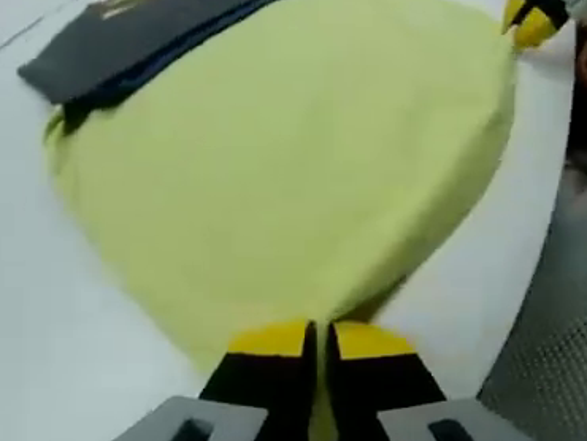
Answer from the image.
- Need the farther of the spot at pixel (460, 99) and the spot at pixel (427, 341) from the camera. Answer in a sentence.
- The spot at pixel (460, 99) is the more distant one.
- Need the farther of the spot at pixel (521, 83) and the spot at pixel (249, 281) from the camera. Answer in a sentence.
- The spot at pixel (521, 83) is the more distant one.
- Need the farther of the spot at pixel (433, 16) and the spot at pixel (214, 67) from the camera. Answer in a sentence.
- The spot at pixel (433, 16) is the more distant one.
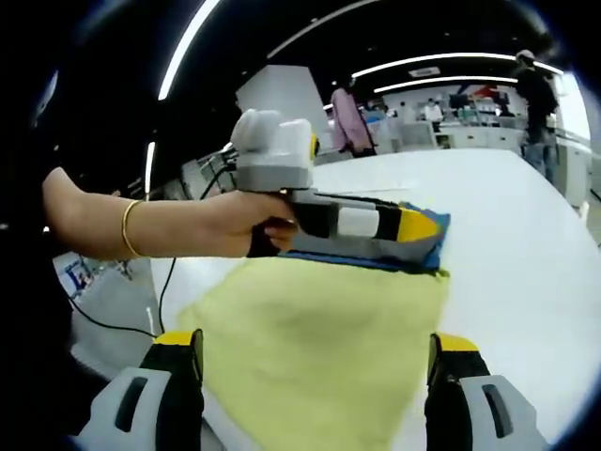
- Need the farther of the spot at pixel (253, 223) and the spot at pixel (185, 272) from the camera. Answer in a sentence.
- The spot at pixel (185, 272) is the more distant one.
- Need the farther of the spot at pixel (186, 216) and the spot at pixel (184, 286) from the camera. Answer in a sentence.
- The spot at pixel (184, 286) is the more distant one.
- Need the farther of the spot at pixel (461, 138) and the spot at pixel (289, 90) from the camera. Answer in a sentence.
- The spot at pixel (289, 90) is the more distant one.
